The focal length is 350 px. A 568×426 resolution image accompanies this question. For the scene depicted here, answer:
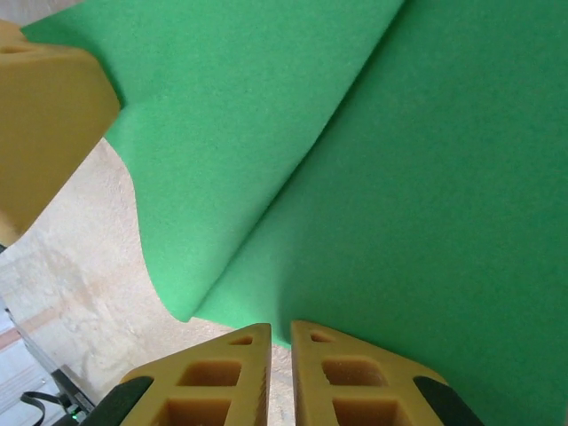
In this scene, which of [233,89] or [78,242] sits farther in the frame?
[78,242]

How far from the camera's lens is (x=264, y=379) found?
0.221 ft

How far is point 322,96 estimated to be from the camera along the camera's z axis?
60 mm

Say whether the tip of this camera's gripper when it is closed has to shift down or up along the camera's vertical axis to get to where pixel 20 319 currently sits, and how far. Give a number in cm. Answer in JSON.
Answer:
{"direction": "down", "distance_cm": 12.5}

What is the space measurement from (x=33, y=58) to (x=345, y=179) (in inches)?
2.52

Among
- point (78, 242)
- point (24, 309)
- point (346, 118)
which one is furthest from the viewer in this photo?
point (24, 309)

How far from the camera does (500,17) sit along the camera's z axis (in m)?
0.042

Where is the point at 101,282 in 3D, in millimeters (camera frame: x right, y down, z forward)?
(-96, 38, 184)

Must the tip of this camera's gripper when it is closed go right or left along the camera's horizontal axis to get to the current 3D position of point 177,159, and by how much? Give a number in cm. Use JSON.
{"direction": "left", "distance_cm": 2.6}

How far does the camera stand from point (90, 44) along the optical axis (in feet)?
0.250

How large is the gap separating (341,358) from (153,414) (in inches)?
1.44

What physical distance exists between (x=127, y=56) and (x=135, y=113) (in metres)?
0.014

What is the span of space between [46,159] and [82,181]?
81mm

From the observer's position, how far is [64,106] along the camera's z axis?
0.072m

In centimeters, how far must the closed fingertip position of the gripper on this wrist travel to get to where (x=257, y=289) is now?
1.5

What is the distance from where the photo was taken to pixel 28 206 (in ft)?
0.230

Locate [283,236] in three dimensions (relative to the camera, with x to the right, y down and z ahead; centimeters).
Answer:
(0.0, 0.6, 8.1)

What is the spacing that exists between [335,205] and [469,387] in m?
0.043

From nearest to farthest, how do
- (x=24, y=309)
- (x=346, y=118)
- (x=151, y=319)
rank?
(x=346, y=118), (x=151, y=319), (x=24, y=309)

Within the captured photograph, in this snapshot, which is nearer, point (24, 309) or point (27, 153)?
point (27, 153)

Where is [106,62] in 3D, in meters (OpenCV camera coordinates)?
(-0.039, -0.033, 0.078)

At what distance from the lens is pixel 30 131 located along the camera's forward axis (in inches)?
2.66

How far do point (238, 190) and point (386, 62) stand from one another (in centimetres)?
4.2

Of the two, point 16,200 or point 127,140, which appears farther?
point 127,140

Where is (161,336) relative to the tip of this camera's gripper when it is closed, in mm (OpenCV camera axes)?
(-56, 24, 66)

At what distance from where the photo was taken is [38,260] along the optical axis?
26.1 cm

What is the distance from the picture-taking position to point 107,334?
0.722ft
